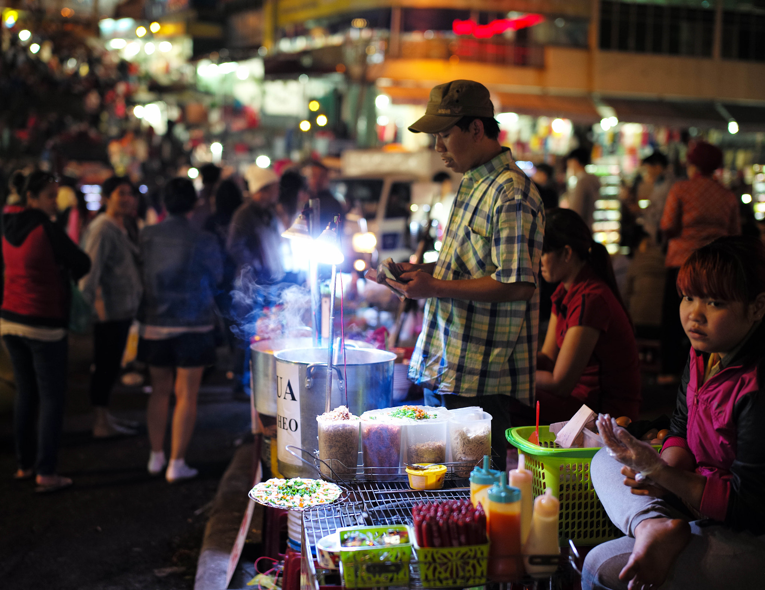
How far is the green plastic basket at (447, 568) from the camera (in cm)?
198.8
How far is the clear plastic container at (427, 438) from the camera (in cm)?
270.9
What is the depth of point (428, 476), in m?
2.553
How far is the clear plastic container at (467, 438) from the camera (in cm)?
268.8
